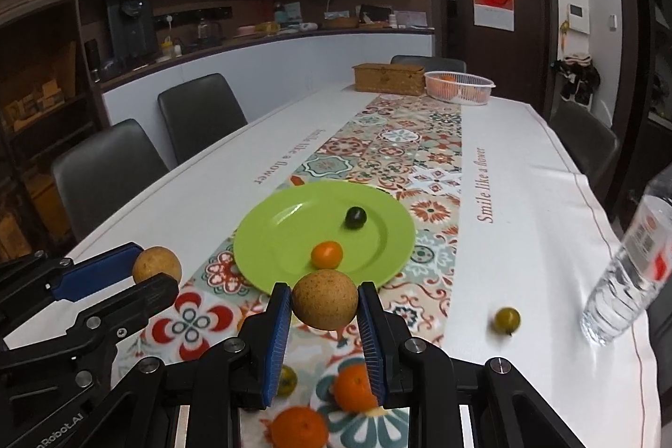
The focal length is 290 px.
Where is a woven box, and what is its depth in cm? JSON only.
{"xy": [372, 76], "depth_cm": 96.7}
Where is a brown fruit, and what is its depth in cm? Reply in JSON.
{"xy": [153, 261], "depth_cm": 12.5}
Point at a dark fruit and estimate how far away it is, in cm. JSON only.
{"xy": [355, 216], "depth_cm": 35.6}
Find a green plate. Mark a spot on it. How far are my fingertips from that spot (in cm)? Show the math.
Where the fingertips would meet: pixel (326, 292), depth ≈ 12.9 cm
Green plate: pixel (276, 237), depth ≈ 36.5 cm
Forward = object depth - fingertip depth = 36.5 - 12.9 = 23.6 cm
Right of the fingertips ≈ -6.2 cm
Down from the fingertips ≈ -0.4 cm
Total distance = √(forward² + right² + down²) = √(23.6² + (-6.2)² + (-0.4)²) = 24.4 cm
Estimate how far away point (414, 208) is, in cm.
39.8
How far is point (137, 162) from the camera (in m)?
0.799
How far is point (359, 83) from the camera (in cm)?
100.6
